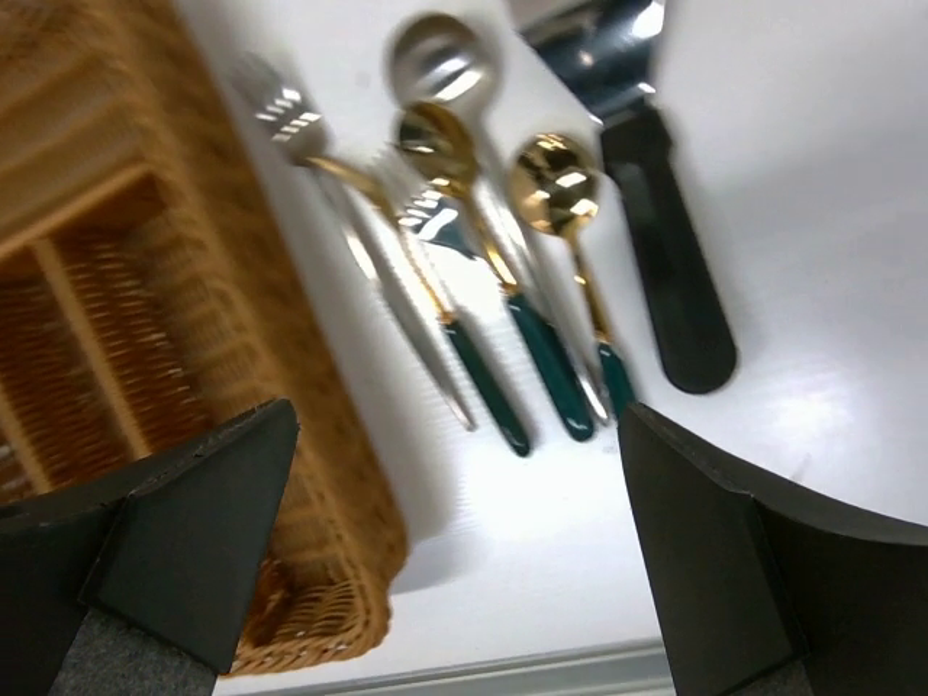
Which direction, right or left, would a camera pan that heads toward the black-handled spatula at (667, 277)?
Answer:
right
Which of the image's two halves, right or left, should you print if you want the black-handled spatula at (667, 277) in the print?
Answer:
right
